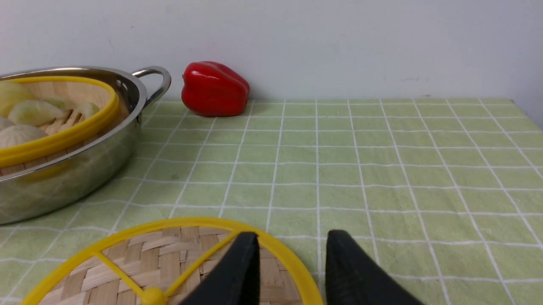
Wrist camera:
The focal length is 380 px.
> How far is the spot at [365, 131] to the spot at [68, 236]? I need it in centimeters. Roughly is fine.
About 32 cm
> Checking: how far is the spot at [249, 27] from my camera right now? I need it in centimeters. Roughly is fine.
About 48 cm
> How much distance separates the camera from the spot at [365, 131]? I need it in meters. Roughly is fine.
About 0.45 m
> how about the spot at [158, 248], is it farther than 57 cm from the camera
No
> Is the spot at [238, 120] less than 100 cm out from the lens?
Yes
